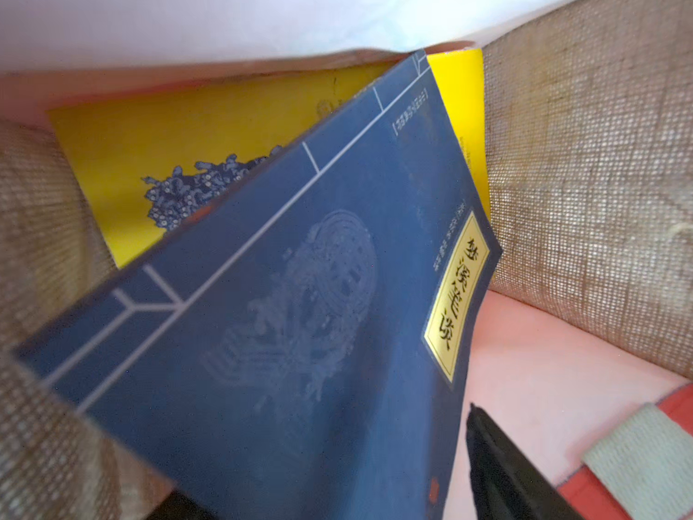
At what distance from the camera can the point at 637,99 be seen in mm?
120

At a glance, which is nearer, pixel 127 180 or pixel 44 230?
pixel 44 230

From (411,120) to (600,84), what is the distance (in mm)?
85

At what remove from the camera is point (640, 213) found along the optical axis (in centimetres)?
13.0

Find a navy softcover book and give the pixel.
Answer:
[299, 340]

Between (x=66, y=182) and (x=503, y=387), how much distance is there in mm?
214

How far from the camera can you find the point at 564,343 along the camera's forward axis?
178 millimetres

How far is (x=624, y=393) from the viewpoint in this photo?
142 mm

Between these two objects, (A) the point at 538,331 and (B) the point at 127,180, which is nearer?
(B) the point at 127,180

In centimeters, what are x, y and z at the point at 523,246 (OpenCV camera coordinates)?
(11.4, -0.8, 19.5)

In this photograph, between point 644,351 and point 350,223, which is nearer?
point 350,223

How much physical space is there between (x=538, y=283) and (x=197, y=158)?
0.673ft

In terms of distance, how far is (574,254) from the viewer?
0.544ft

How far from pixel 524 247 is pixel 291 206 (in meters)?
0.171

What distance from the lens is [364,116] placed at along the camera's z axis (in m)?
0.109

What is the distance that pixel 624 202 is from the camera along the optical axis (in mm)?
134

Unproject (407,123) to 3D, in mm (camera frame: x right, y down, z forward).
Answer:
(27, -55, 132)

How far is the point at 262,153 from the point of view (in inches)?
5.60
